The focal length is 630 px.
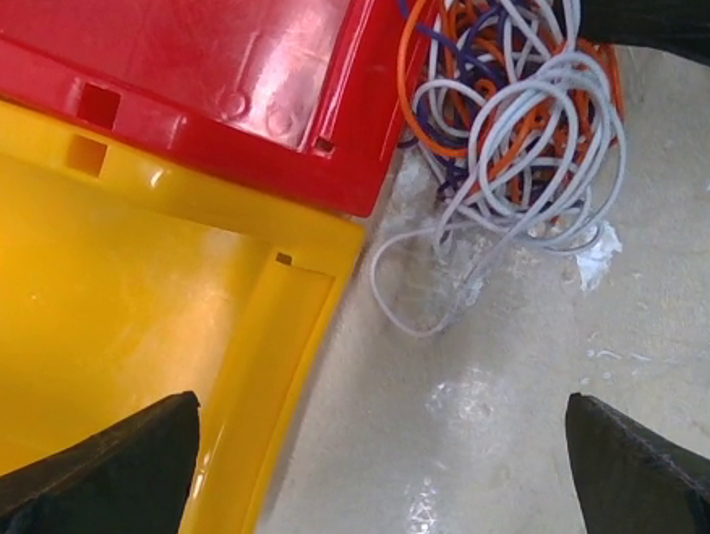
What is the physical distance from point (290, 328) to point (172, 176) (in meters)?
0.059

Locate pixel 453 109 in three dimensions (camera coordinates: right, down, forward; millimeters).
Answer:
(28, -44, 180)

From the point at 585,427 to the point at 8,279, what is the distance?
0.178 metres

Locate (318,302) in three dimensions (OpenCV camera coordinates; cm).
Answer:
(-1.0, 1.0, 17.5)

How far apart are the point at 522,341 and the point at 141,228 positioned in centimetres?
12.8

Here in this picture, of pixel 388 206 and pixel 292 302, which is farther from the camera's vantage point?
pixel 388 206

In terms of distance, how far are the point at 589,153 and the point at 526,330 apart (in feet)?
0.224

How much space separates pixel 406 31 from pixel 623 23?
0.054 meters

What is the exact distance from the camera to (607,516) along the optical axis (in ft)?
0.372

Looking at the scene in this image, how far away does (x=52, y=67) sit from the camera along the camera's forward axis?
125 millimetres

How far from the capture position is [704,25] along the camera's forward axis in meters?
0.142

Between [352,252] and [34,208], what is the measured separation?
103mm

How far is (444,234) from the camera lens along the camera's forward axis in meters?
0.204

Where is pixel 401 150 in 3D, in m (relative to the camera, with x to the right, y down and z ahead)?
(0.015, -0.037, 0.203)

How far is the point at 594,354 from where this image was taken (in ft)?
0.686

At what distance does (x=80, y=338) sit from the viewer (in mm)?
209

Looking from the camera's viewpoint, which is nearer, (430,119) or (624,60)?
(430,119)

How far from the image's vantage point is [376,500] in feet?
0.711

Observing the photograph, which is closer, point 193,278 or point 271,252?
point 271,252

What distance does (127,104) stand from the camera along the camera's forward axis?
0.410 ft

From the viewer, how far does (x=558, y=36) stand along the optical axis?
0.161 meters
